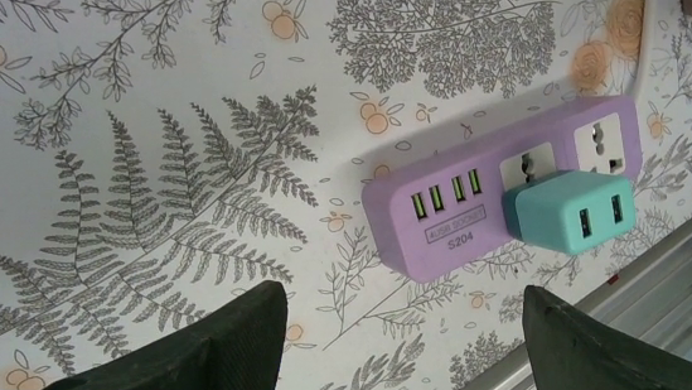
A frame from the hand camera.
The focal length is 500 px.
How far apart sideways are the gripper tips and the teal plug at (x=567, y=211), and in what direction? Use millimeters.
It comes to 68 mm right.
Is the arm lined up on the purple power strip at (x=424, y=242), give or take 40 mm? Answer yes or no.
No
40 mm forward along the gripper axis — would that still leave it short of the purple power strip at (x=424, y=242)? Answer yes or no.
Yes
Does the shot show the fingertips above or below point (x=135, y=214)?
In the shot, the fingertips are below point (x=135, y=214).
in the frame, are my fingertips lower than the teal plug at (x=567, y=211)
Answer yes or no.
Yes.
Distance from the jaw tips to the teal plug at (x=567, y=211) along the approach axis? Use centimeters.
5.6 cm forward.
